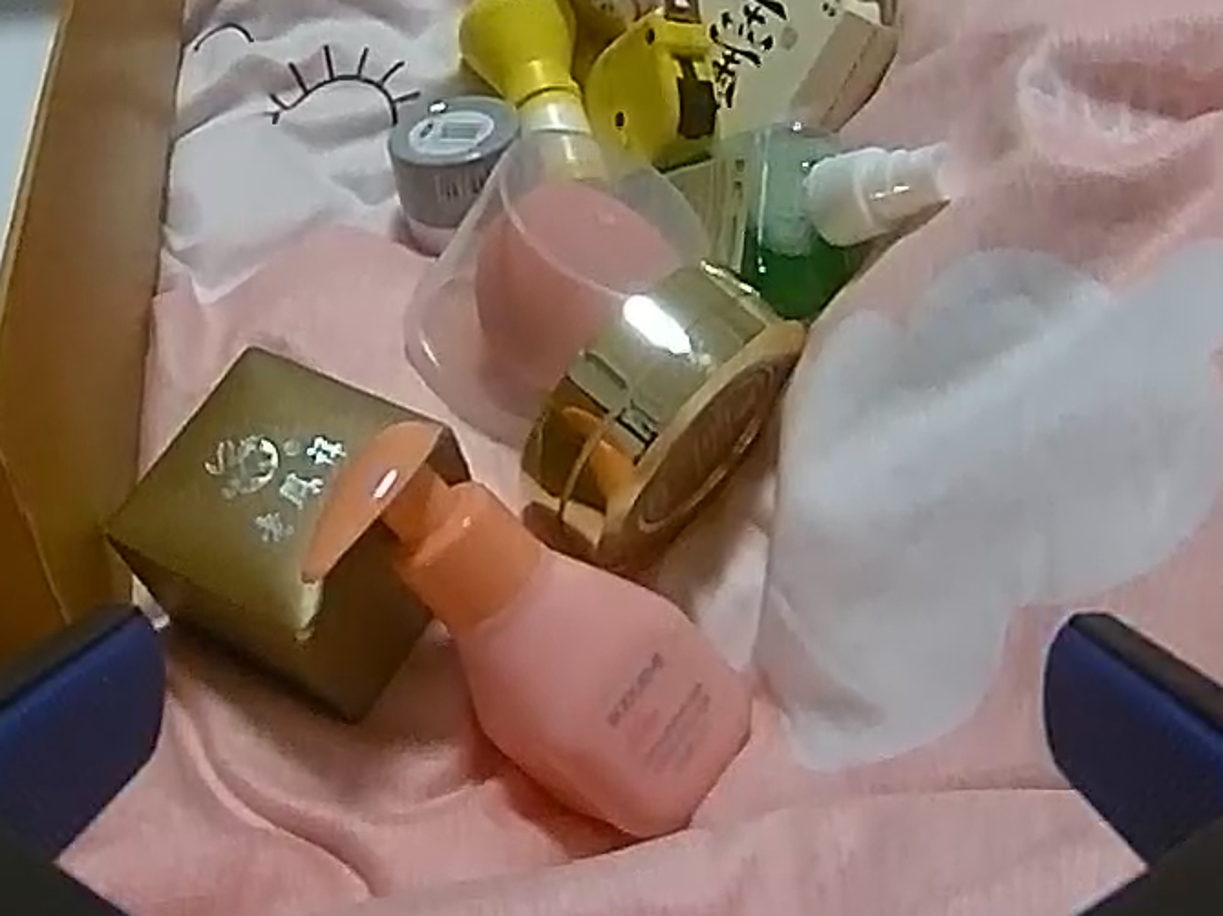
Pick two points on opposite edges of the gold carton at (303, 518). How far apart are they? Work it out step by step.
Real size ≈ 6.4 cm
Edge pixels: (223, 646), (380, 397)
Size in pixels = √((380 − 223)² + (646 − 397)²) = 294 px
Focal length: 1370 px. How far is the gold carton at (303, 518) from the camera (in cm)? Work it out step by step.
Distance = focal length × real size ÷ size in pixels = 1370 × 6.4 ÷ 294 = 29.8 cm
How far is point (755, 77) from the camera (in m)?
0.401
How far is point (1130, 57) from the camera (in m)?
0.307
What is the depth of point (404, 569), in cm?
27.3
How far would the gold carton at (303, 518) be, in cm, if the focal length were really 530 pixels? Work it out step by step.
Distance = focal length × real size ÷ size in pixels = 530 × 6.4 ÷ 294 = 11.5 cm
